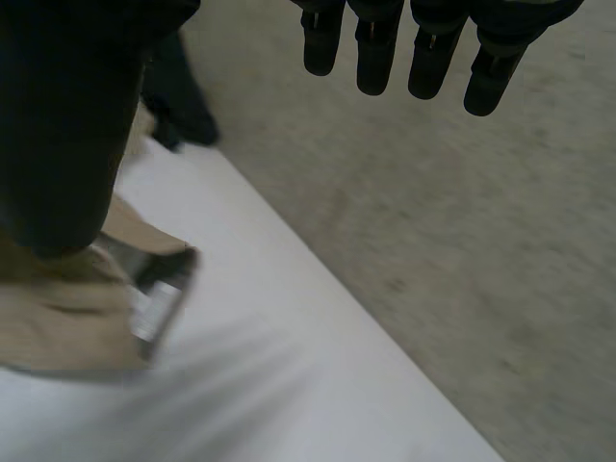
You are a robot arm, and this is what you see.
Tell me the distance between the spot at pixel (582, 42) and the spot at pixel (174, 61). In meters, please. Number only.
Answer: 0.700
What is the distance between the camera and the spot at pixel (174, 61), in meters? Number only.
Answer: 0.750
If I'm looking through this camera, how far away is the spot at pixel (333, 443), in meters? Number only.
Answer: 0.327
